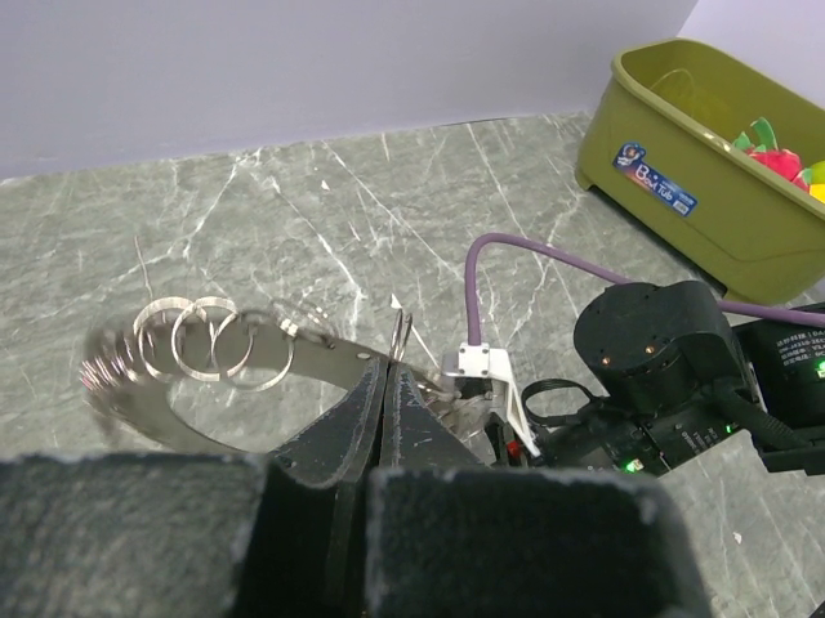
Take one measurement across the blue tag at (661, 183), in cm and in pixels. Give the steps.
Actual size ≈ 11.8 cm
Opposite edges: (620, 150), (693, 208)
Apparent size = √((693 − 620)² + (208 − 150)²) = 93 px
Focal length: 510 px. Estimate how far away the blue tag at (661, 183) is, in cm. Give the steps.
Depth = focal length × actual size ÷ apparent size = 510 × 11.8 ÷ 93 = 64.7 cm
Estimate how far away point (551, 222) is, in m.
0.677
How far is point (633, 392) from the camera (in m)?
0.261
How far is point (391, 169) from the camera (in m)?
0.672
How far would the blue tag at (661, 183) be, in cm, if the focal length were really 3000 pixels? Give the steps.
Depth = focal length × actual size ÷ apparent size = 3000 × 11.8 ÷ 93 = 380.6 cm
